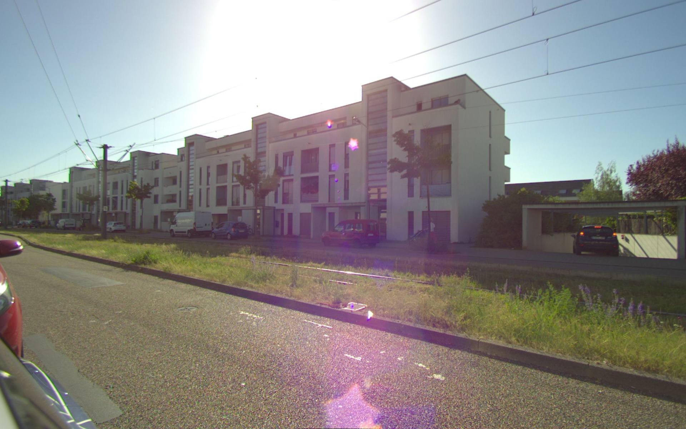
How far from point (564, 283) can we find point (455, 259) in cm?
622

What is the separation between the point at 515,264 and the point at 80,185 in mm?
89086

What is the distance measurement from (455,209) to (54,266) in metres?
22.6

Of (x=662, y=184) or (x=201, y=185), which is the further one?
(x=201, y=185)

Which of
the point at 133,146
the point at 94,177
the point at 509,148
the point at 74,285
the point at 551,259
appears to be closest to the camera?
the point at 74,285

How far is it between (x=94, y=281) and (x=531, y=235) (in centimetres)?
2083

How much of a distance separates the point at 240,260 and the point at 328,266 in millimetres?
3683

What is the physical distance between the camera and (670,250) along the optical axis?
21.1m

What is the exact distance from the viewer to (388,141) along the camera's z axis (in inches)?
1148

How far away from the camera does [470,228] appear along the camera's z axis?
89.5ft

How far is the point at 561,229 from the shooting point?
2569cm

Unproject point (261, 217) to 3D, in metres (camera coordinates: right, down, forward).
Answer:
(-7.45, 0.35, 34.56)

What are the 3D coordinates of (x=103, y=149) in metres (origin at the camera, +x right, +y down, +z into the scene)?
(-18.08, -4.77, 27.53)

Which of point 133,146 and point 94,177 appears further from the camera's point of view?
point 94,177

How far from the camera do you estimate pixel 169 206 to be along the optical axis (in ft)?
186

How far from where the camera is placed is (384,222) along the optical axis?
1170 inches

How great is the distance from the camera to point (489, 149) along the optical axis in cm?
3120

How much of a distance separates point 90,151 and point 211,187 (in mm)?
20157

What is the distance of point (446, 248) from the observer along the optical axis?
18.6m

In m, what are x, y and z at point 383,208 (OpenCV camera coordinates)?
(4.21, -0.42, 32.85)

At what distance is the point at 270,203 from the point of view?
38.7m

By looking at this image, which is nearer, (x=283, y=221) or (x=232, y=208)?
(x=283, y=221)

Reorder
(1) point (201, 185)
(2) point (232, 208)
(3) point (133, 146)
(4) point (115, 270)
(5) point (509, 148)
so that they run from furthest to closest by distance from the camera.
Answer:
1. (1) point (201, 185)
2. (2) point (232, 208)
3. (5) point (509, 148)
4. (3) point (133, 146)
5. (4) point (115, 270)
